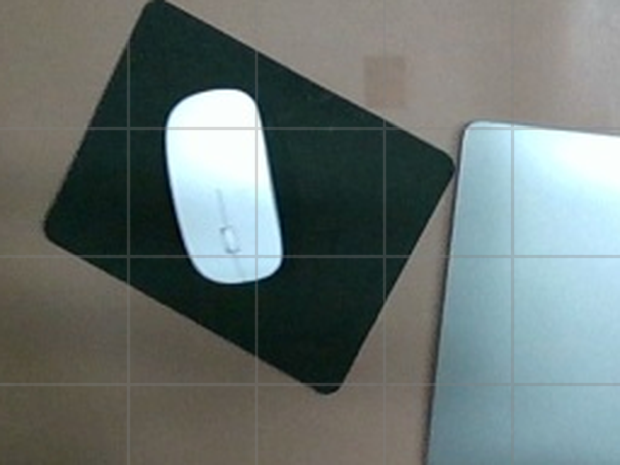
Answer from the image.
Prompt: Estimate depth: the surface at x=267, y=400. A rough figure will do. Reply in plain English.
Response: The camera is 58 cm from the surface at x=267, y=400.

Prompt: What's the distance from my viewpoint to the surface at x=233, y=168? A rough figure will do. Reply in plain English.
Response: Roughly 54 cm from the viewpoint.

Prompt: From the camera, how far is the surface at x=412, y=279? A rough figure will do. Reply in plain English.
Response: The camera is 54 cm from the surface at x=412, y=279.

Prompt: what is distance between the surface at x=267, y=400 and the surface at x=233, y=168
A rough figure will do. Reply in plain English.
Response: The distance is about 14 cm.

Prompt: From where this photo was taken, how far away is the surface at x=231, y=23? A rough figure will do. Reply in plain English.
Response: Roughly 56 cm.

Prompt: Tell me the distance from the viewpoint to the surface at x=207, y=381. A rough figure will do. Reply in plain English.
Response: Estimated at 59 cm.

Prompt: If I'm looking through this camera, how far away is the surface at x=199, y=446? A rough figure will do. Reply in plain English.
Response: 59 cm from the camera.

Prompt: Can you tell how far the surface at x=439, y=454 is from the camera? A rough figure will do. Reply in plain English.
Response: 55 cm or so.

